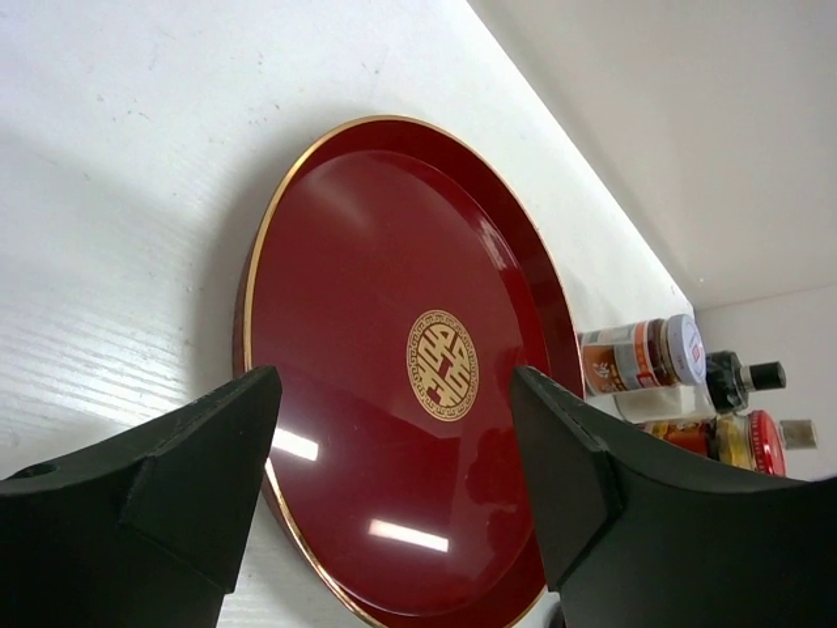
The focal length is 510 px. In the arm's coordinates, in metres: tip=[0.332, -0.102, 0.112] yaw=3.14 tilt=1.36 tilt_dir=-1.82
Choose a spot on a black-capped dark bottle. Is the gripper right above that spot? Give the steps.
Black-capped dark bottle: at (730, 380)
Spot straight below the gripper: (224, 417)
Gap right in the image: about 0.419 m
Gap up in the image: about 0.074 m
Image right, in the arm's axes = (cos(yaw), sin(yaw)) = (cos(3.14), sin(3.14)) = (-1.000, 0.002)
Image up, in the arm's axes = (-sin(yaw), cos(yaw)) = (-0.002, -1.000)
Move = gap right * image right + gap up * image up = 0.419 * (-1.000, 0.002) + 0.074 * (-0.002, -1.000) = (-0.419, -0.073) m
Target = tip + move = (0.332, -0.102) + (-0.419, -0.073) = (-0.087, -0.175) m
Length of the move = sqrt((-0.419)^2 + (-0.073)^2) = 0.425 m
Lined up (within 0.02 m)? 0.425 >= 0.02, so no
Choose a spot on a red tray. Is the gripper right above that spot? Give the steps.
Red tray: at (399, 288)
Spot straight below the gripper: (224, 417)
Gap right in the image: about 0.098 m
Gap up in the image: about 0.089 m
Image right, in the arm's axes = (cos(yaw), sin(yaw)) = (cos(3.14), sin(3.14)) = (-1.000, 0.002)
Image up, in the arm's axes = (-sin(yaw), cos(yaw)) = (-0.002, -1.000)
Move = gap right * image right + gap up * image up = 0.098 * (-1.000, 0.002) + 0.089 * (-0.002, -1.000) = (-0.098, -0.089) m
Target = tip + move = (0.332, -0.102) + (-0.098, -0.089) = (0.234, -0.191) m
Length of the move = sqrt((-0.098)^2 + (-0.089)^2) = 0.132 m
Lined up (within 0.02 m)? 0.132 >= 0.02, so no
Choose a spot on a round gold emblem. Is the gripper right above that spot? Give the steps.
Round gold emblem: at (442, 369)
Spot straight below the gripper: (224, 417)
Gap right in the image: about 0.139 m
Gap up in the image: about 0.047 m
Image right, in the arm's axes = (cos(yaw), sin(yaw)) = (cos(3.14), sin(3.14)) = (-1.000, 0.002)
Image up, in the arm's axes = (-sin(yaw), cos(yaw)) = (-0.002, -1.000)
Move = gap right * image right + gap up * image up = 0.139 * (-1.000, 0.002) + 0.047 * (-0.002, -1.000) = (-0.139, -0.047) m
Target = tip + move = (0.332, -0.102) + (-0.139, -0.047) = (0.193, -0.149) m
Length of the move = sqrt((-0.139)^2 + (-0.047)^2) = 0.147 m
Lined up (within 0.02 m)? 0.147 >= 0.02, so no
